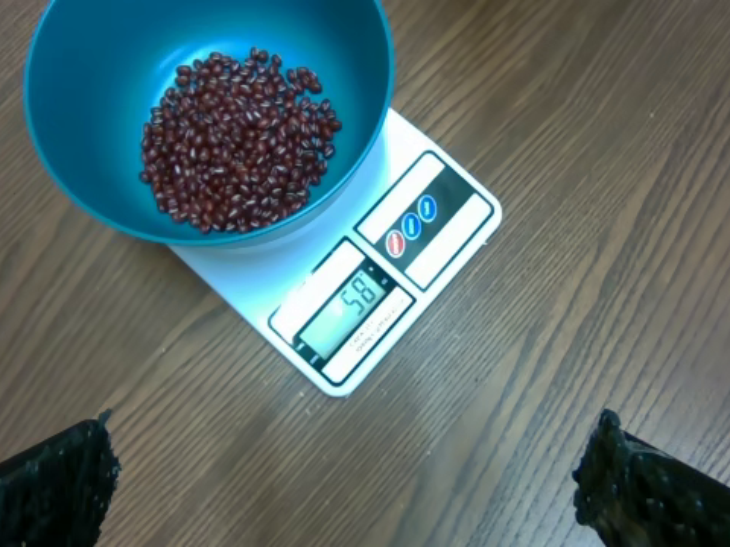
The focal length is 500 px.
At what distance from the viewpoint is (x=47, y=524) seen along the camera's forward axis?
3.05 inches

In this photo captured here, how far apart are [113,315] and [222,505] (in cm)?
13.1

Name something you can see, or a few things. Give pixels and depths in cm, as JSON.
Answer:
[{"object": "bowl", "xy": [96, 167], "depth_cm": 24.4}, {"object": "scale", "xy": [438, 228], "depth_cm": 29.2}]

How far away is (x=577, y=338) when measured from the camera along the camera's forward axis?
29.7cm

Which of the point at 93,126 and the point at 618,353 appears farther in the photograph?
the point at 618,353

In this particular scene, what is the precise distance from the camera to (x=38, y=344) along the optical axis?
0.971 feet

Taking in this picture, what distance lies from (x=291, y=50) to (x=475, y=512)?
0.936 feet

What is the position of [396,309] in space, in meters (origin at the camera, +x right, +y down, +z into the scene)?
(0.018, 0.020, 0.284)

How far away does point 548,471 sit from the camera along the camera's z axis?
28.2 cm

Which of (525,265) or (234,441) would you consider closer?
(234,441)

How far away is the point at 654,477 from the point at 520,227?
24.6 centimetres

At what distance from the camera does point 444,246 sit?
291 mm

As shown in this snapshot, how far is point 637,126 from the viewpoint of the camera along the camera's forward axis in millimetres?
324

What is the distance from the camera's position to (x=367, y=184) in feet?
0.960

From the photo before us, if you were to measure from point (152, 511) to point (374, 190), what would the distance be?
8.81 inches

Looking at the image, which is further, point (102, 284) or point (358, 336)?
point (102, 284)

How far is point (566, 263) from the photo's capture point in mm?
306

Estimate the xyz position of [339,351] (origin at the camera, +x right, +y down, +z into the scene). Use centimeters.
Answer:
(-1.4, 4.4, 27.9)
